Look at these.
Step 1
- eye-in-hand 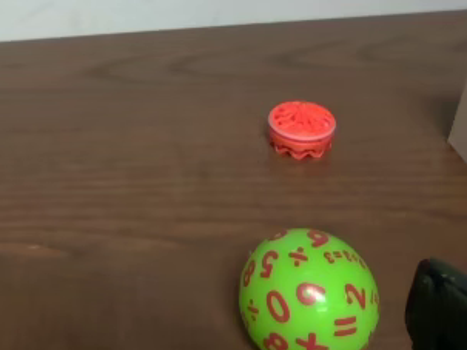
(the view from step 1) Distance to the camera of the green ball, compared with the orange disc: closer.
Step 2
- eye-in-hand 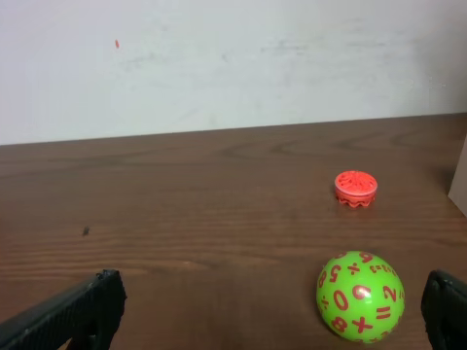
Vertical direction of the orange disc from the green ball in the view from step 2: up
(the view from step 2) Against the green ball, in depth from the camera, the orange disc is farther.
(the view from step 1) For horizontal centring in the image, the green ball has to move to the left.
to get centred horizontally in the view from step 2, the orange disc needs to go left.
